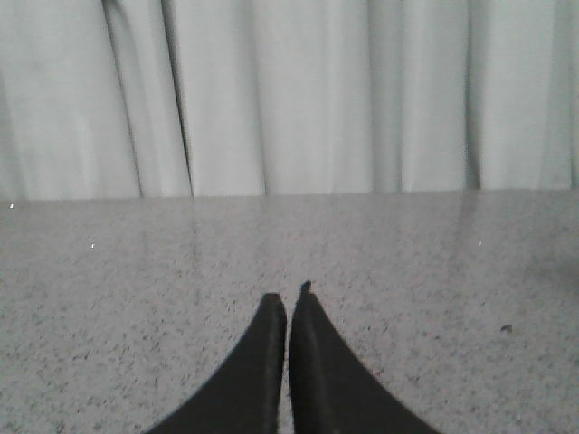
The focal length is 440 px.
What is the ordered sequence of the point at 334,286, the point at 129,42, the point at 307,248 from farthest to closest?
1. the point at 129,42
2. the point at 307,248
3. the point at 334,286

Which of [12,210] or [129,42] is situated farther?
[12,210]

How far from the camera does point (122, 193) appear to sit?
635mm

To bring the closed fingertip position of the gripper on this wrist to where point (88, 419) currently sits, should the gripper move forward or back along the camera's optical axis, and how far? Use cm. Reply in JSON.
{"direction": "forward", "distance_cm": 13.1}

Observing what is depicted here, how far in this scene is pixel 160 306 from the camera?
0.359m

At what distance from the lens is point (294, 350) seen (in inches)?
3.92

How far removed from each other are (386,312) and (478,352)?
7.0cm

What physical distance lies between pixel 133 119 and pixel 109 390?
0.418 metres

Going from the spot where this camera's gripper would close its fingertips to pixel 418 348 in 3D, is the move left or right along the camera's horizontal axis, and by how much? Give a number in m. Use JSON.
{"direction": "right", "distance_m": 0.085}

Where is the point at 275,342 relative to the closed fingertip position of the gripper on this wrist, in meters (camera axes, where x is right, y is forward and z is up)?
(-0.002, -0.028, 0.005)

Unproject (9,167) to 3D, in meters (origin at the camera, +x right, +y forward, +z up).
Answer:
(-0.397, 0.637, 0.044)

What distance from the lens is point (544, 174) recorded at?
64.2cm

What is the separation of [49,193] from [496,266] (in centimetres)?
58.6

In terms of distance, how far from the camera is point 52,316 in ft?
1.160

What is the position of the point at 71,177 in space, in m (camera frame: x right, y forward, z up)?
(-0.306, 0.630, 0.030)

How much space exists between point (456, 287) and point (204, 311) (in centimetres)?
20.7

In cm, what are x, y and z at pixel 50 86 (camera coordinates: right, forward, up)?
(-31.4, 58.9, 14.7)

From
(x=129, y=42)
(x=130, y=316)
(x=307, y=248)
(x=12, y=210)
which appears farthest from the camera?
(x=12, y=210)

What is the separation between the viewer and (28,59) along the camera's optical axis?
1.909ft

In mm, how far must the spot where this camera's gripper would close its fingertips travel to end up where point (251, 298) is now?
257

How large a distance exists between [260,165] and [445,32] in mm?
304

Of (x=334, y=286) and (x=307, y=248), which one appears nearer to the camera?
(x=334, y=286)

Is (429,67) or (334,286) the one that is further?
(429,67)

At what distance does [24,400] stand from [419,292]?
11.18 inches

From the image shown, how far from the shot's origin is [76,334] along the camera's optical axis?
329 millimetres

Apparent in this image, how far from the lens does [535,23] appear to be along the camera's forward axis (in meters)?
0.578

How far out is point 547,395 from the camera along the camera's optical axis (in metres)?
0.252
